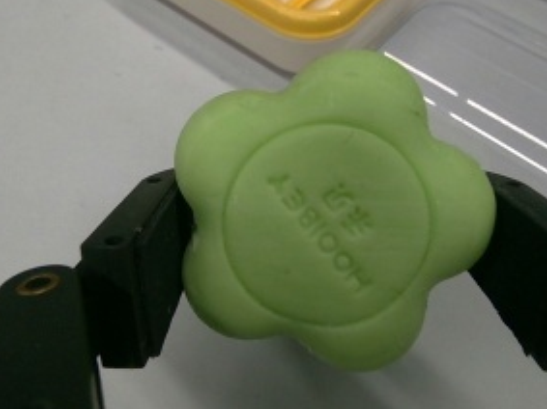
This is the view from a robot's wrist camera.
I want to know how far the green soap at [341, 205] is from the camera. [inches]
Looks like 2.9 inches.

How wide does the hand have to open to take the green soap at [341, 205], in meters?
0.054 meters wide.

